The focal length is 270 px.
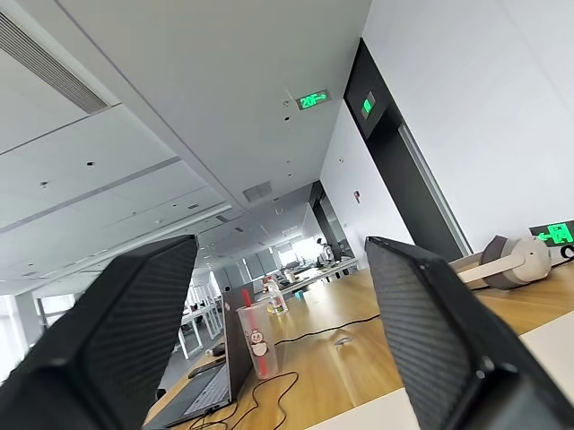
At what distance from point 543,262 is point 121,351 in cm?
74.9

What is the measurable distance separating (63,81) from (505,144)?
266.4 cm

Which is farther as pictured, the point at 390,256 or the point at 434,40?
the point at 434,40

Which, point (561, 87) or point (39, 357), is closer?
point (39, 357)

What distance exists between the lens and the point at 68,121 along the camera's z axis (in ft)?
6.613

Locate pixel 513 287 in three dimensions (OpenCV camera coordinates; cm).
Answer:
(49.1, 12.5, 59.1)

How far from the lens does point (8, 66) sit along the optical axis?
4.923ft

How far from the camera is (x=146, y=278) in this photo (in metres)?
0.070

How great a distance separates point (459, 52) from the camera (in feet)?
4.912

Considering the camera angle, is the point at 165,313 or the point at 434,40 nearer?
the point at 165,313

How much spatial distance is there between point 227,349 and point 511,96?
5.518ft

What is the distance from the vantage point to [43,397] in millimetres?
45

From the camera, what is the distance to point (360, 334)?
0.704 metres

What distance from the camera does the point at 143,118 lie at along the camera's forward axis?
7.153 ft

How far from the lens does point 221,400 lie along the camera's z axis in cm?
61.4

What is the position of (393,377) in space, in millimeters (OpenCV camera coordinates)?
(176, 247, 454)

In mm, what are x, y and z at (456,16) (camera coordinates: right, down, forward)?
(897, -1136, 1436)

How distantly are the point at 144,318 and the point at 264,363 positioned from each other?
0.675 meters

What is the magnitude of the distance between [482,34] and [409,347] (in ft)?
6.107

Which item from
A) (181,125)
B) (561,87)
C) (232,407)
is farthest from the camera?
(181,125)

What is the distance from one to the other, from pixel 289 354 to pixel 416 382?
0.772 m

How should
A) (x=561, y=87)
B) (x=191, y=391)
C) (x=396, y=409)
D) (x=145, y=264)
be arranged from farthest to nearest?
1. (x=561, y=87)
2. (x=191, y=391)
3. (x=396, y=409)
4. (x=145, y=264)

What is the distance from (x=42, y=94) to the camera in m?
1.750
